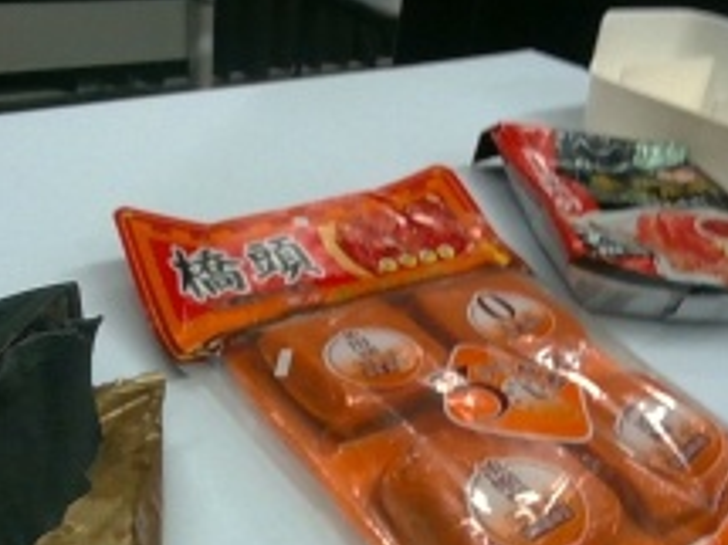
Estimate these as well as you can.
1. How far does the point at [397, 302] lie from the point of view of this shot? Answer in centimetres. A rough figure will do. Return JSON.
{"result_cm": 30}
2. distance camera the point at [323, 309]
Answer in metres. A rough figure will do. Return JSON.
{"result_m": 0.29}
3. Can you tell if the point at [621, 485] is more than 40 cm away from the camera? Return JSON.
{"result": false}
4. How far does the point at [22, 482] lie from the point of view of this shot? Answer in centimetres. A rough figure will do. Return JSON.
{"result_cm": 7}
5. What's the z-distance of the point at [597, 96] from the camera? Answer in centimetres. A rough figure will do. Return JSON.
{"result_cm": 55}
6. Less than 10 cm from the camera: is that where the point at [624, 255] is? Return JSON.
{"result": false}
